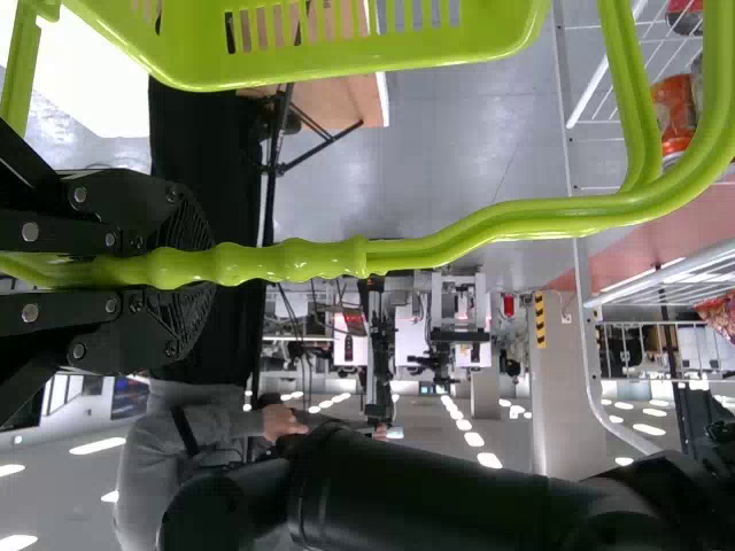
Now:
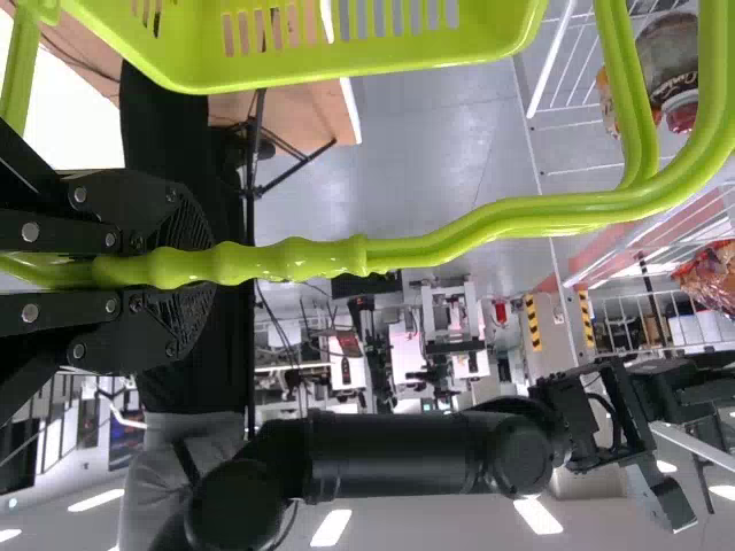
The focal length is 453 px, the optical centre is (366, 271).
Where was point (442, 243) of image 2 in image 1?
moved
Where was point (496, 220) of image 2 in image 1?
moved
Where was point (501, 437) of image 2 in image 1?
moved
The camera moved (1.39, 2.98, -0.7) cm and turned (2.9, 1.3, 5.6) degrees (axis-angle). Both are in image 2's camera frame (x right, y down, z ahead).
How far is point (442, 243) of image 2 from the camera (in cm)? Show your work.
Same point in image 1: it moved, so can't triangulate
Estimated depth ≈ 16.5 cm
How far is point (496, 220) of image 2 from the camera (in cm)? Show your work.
Same point in image 1: it moved, so can't triangulate
Estimated depth ≈ 16.3 cm
